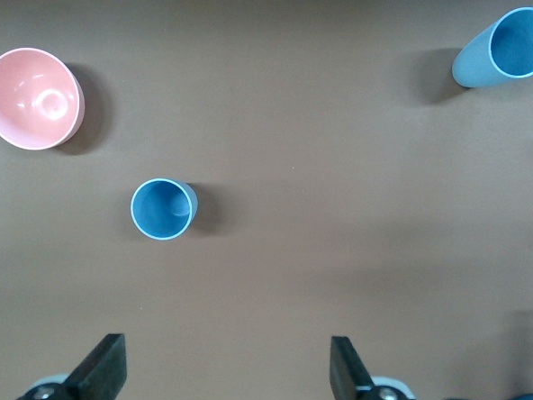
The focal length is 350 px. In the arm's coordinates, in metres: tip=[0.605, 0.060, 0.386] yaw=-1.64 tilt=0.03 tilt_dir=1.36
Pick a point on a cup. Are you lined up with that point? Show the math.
Cup: pixel (165, 203)
Where the gripper would land: (252, 227)
Error right in the image ~ -0.134 m
Error up in the image ~ 0.042 m
Image right, in the arm's axes = (cos(yaw), sin(yaw)) = (cos(-1.64), sin(-1.64)) = (-0.069, -0.998)
Image up, in the arm's axes = (-sin(yaw), cos(yaw)) = (0.998, -0.069)
Move = error right * image right + error up * image up = -0.134 * (-0.069, -0.998) + 0.042 * (0.998, -0.069) = (0.051, 0.131) m
New position = tip + move = (0.605, 0.060) + (0.051, 0.131) = (0.656, 0.191) m
Length of the move = sqrt(0.051**2 + 0.131**2) = 0.141 m
Lined up (within 0.02 m)? 0.141 >= 0.02, so no
